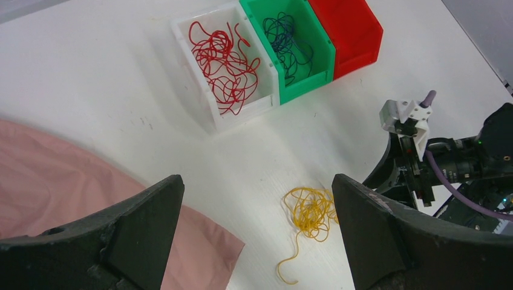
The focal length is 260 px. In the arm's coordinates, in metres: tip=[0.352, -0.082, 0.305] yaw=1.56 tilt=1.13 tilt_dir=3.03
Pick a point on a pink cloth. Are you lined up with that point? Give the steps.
Pink cloth: at (61, 184)
Going straight down, the gripper lands at: (221, 198)
Gap right in the picture ~ -0.223 m
Gap up in the picture ~ 0.016 m
Picture right, in the arm's axes = (cos(yaw), sin(yaw)) = (cos(1.56), sin(1.56)) = (0.011, 1.000)
Picture up, in the arm's axes = (-sin(yaw), cos(yaw)) = (-1.000, 0.011)
Move = gap right * picture right + gap up * picture up = -0.223 * (0.011, 1.000) + 0.016 * (-1.000, 0.011) = (-0.018, -0.223) m
Goal = tip + move = (0.352, -0.082) + (-0.018, -0.223) = (0.334, -0.305) m
Distance to move = sqrt((-0.018)**2 + (-0.223)**2) = 0.224 m
Lined up (within 0.02 m)? 0.224 >= 0.02, so no
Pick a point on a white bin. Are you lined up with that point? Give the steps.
White bin: at (225, 13)
Going straight down, the gripper lands at: (221, 198)
Gap right in the picture ~ -0.009 m
Gap up in the picture ~ 0.287 m
Picture right, in the arm's axes = (cos(yaw), sin(yaw)) = (cos(1.56), sin(1.56)) = (0.011, 1.000)
Picture up, in the arm's axes = (-sin(yaw), cos(yaw)) = (-1.000, 0.011)
Move = gap right * picture right + gap up * picture up = -0.009 * (0.011, 1.000) + 0.287 * (-1.000, 0.011) = (-0.287, -0.006) m
Goal = tip + move = (0.352, -0.082) + (-0.287, -0.006) = (0.065, -0.088) m
Distance to move = sqrt((-0.287)**2 + (-0.006)**2) = 0.287 m
Lined up (within 0.02 m)? 0.287 >= 0.02, so no
